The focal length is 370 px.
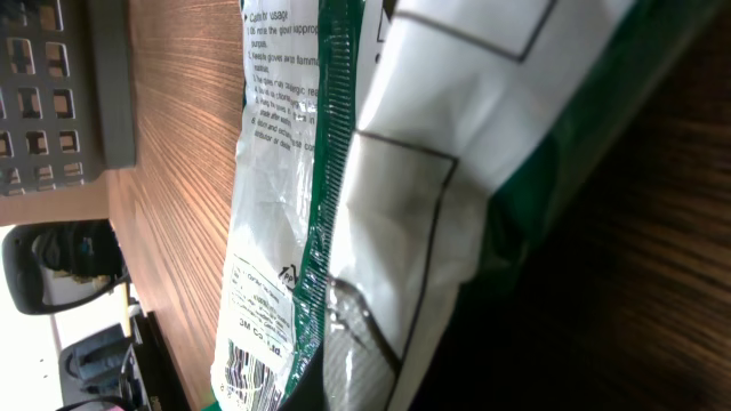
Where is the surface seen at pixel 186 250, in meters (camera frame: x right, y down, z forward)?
(-0.122, 0.032, 0.258)

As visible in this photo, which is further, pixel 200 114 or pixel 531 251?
pixel 200 114

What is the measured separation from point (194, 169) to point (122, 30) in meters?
0.216

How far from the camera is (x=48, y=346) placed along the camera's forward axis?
6.965 feet

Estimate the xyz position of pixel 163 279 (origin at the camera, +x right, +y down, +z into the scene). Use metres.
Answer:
(-0.185, 0.070, 0.345)

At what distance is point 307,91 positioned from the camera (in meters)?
0.097

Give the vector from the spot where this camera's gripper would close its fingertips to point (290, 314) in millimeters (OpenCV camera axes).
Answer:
(-23, 0, 23)

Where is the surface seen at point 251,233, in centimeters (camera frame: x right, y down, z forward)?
(-3.9, 1.0, 13.3)

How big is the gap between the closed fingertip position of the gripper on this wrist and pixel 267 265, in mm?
46

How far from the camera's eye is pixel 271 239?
122mm

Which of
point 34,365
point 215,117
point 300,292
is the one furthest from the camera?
point 34,365

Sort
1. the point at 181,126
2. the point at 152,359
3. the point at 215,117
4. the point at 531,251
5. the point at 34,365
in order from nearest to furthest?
the point at 531,251, the point at 215,117, the point at 181,126, the point at 152,359, the point at 34,365

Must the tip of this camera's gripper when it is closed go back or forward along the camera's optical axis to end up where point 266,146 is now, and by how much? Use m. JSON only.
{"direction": "forward", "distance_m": 0.025}

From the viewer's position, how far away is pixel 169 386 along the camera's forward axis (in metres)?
0.345

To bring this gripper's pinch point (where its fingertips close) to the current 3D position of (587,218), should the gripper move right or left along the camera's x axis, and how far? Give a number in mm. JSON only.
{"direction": "right", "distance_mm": 35}

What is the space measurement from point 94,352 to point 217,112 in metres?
2.513

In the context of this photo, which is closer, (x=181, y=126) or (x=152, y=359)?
(x=181, y=126)

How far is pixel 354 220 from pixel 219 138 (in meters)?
0.141

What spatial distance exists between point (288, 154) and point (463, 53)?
0.071m

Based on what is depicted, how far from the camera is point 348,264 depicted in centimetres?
5.9

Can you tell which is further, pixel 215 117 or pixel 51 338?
pixel 51 338

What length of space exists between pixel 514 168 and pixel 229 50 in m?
0.142

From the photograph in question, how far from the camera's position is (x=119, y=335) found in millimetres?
2104

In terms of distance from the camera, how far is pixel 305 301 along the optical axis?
0.363 feet

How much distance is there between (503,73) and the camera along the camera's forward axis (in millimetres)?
46

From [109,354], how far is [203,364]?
2.367 meters

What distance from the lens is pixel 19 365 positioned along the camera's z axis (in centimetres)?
205.1
